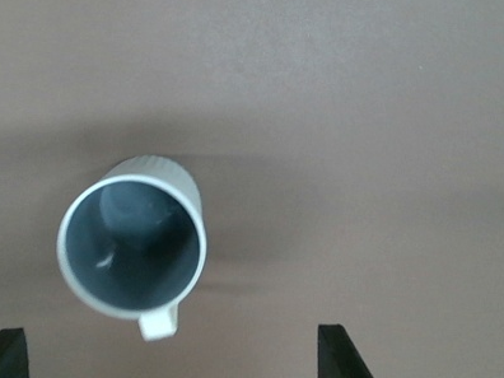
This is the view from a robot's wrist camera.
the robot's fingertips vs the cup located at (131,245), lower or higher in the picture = lower
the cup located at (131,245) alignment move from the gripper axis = 4.3 cm left and 3.2 cm down
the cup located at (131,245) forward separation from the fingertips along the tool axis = 20.8 cm
